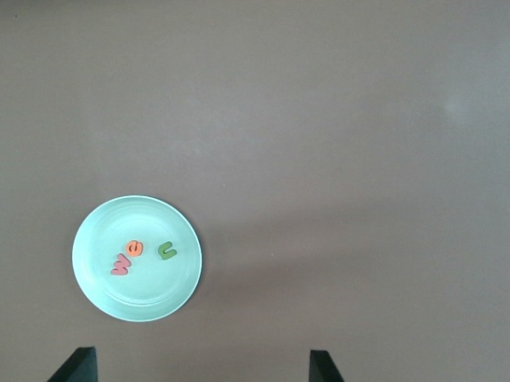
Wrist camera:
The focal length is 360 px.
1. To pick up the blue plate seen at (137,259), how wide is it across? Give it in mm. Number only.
199
